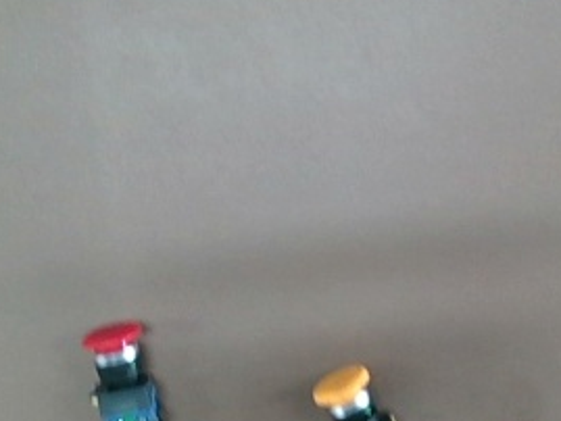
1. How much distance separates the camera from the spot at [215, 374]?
Approximately 54 centimeters
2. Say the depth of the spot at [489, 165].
Approximately 52 centimeters
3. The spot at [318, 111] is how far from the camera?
Approximately 52 centimeters
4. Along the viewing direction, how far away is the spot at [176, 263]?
Approximately 53 centimeters
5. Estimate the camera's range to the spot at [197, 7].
Approximately 51 centimeters
